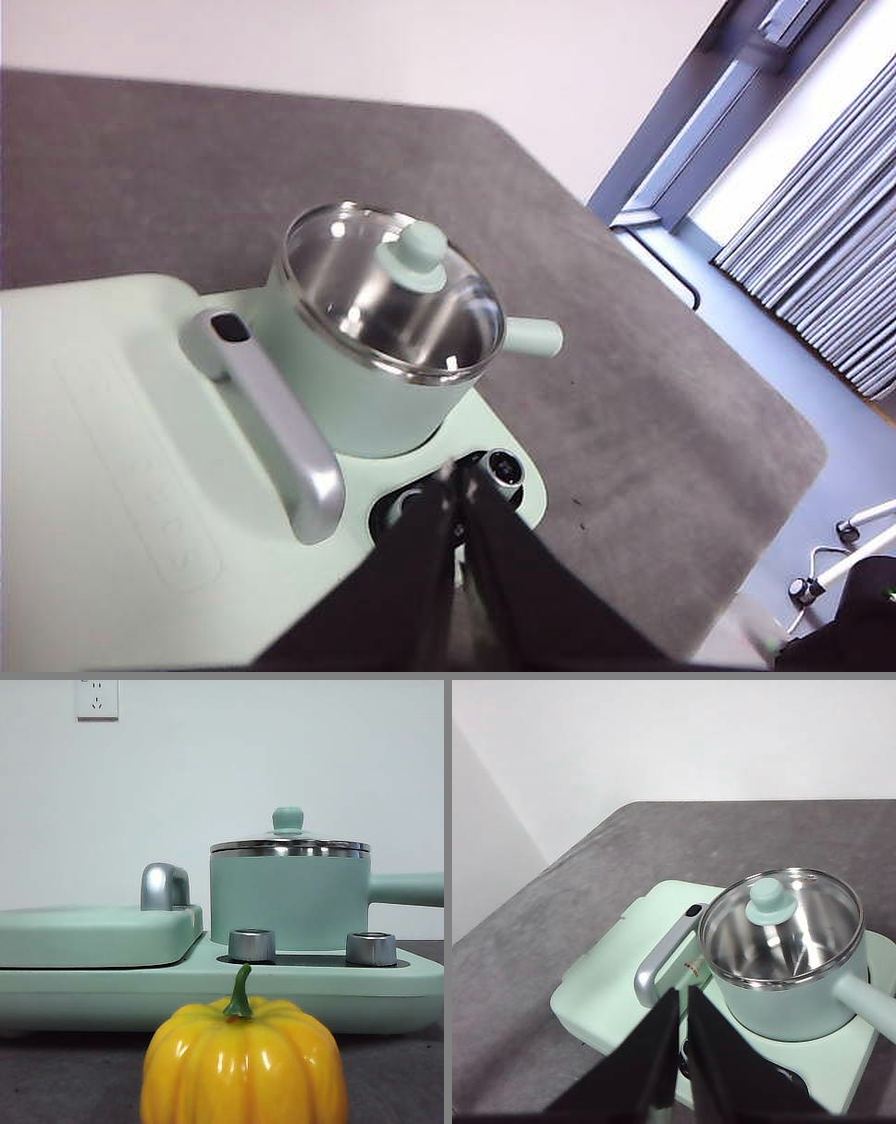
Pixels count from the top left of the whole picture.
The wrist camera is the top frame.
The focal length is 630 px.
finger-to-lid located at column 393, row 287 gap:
27.8 cm.
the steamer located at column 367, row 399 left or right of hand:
Left.
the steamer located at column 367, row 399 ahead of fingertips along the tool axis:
23.4 cm.
